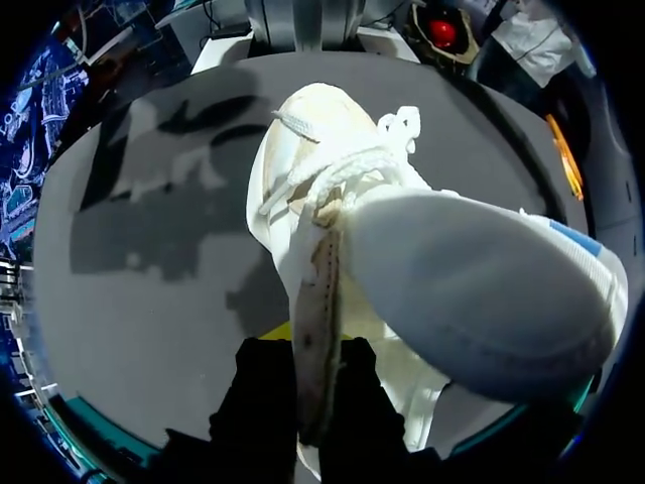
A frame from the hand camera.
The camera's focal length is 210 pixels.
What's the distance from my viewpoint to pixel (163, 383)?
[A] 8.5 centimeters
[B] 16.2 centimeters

B

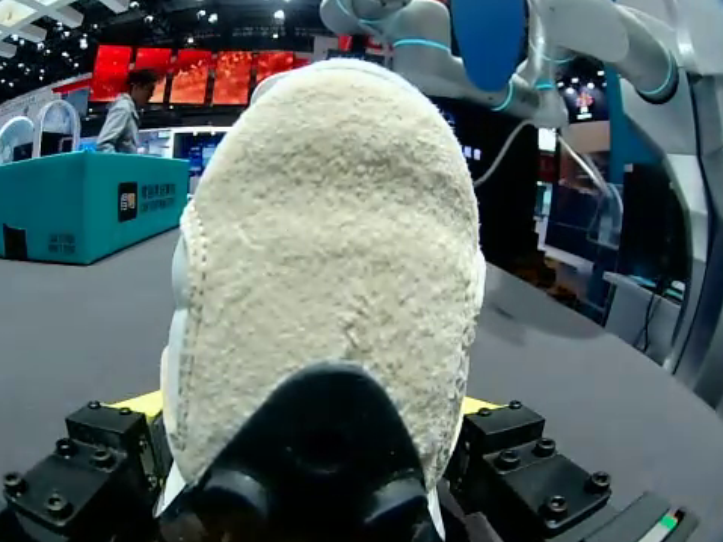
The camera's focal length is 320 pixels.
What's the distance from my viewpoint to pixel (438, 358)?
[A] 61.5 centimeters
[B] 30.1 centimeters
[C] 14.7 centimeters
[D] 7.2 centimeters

D

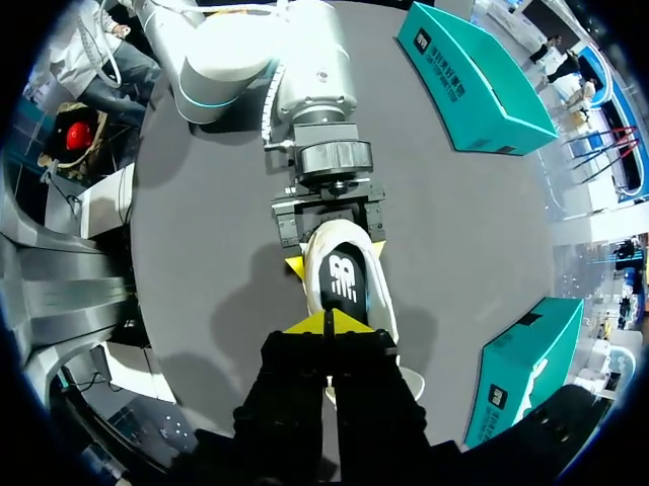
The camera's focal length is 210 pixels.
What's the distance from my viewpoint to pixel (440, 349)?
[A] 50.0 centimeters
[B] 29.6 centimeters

B

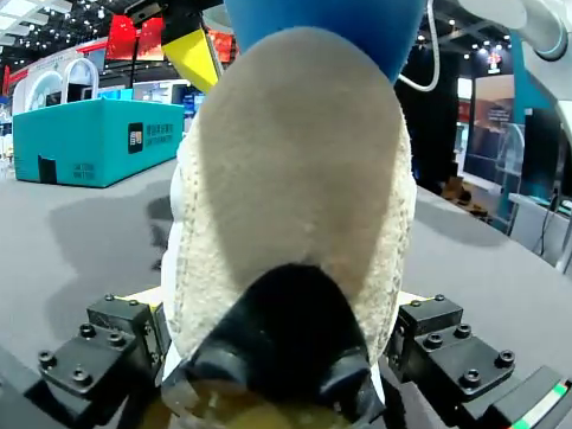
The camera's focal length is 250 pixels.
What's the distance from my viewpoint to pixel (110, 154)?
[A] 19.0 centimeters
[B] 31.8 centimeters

B

